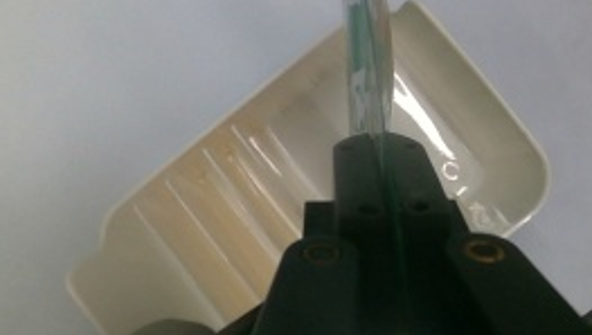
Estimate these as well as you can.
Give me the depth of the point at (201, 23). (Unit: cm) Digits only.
34.6

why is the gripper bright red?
The gripper isn't red, it's black.

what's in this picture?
A black gripper holds a clear, green-tinted plastic item over an off-white ridged plastic tray on a pale surface.

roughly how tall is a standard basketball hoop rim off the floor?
A standard basketball rim is 10 feet high, about 3.05 m.

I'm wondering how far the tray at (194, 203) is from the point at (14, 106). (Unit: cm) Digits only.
15.8

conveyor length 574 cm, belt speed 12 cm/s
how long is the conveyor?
574 cm

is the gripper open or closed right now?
It's closed, with the jaws together on a clear plastic item.

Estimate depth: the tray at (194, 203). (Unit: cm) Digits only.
32.8

